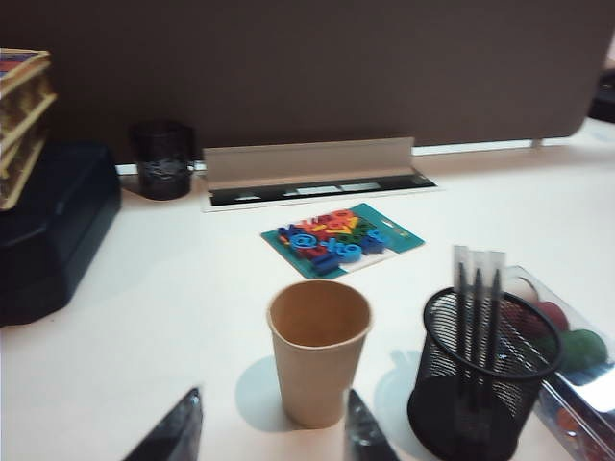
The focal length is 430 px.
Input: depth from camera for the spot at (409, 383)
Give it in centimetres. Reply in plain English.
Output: From the viewpoint of this photo, the spot at (409, 383) is 37.3 centimetres away.
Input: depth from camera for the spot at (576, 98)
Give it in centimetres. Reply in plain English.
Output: From the viewpoint of this photo, the spot at (576, 98) is 87.8 centimetres away.
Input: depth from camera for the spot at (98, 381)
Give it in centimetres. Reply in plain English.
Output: From the viewpoint of this photo, the spot at (98, 381) is 36.0 centimetres away.
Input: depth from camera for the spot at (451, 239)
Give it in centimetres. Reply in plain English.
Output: From the viewpoint of this photo, the spot at (451, 239) is 58.4 centimetres away.
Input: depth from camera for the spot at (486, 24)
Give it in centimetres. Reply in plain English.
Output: From the viewpoint of this photo, the spot at (486, 24) is 74.2 centimetres away.
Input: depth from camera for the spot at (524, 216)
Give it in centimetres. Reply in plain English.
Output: From the viewpoint of this photo, the spot at (524, 216) is 64.9 centimetres away.
